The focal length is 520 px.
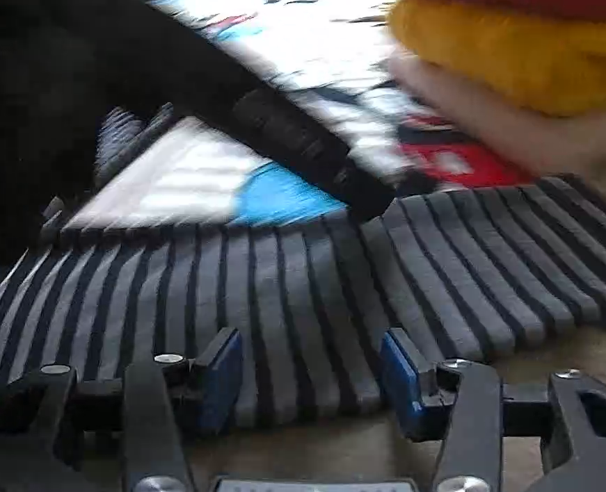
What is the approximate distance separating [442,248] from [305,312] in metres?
0.063

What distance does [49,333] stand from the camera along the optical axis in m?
0.180

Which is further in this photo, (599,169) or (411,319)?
(599,169)

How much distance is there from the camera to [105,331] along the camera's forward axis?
0.181 m

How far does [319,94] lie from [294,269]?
22.3cm

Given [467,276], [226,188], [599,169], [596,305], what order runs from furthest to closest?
[226,188], [599,169], [467,276], [596,305]

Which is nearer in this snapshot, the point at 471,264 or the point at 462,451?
the point at 462,451

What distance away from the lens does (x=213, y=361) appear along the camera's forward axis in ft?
0.357

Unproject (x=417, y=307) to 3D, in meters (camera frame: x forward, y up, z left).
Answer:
(0.177, -0.022, -0.040)

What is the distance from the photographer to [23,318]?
18.8 centimetres

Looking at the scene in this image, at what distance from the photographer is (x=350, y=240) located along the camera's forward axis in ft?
0.703

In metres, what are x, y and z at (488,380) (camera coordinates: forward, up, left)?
(0.089, -0.025, -0.034)

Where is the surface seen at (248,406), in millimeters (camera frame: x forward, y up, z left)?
(147, -47, 16)

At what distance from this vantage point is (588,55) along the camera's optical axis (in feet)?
0.729

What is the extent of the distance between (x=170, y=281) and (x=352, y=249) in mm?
75

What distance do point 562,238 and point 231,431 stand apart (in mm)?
147

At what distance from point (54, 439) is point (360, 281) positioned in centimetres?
14.0

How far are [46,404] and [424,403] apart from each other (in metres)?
0.069

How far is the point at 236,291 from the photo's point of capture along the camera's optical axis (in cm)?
19.6

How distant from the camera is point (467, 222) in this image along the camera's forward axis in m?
0.215

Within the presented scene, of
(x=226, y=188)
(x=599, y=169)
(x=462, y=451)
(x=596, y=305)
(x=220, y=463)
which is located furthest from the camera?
(x=226, y=188)

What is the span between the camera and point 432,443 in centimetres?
13.4
